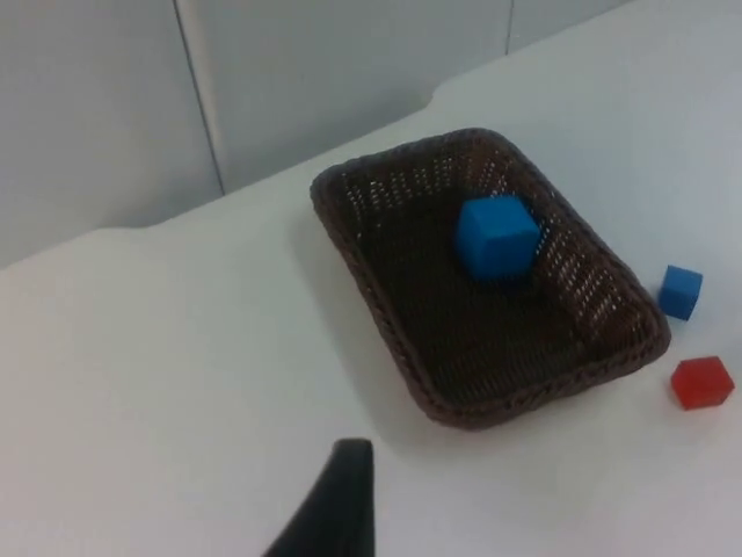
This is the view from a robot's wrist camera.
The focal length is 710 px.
> Guess how far the large blue block at x=496, y=234 is from the lens. Measure in cm. Roughly is fine. Tell me briefly.
57 centimeters.
> Guess how far the basket at x=486, y=280 is from the lens. Measure in cm. Roughly is fine. Tell me briefly.
60 centimeters.
> Width of the large blue block at x=496, y=234 please. Measure in cm. Roughly is fine. Tell me briefly.
The large blue block at x=496, y=234: about 8 centimeters.
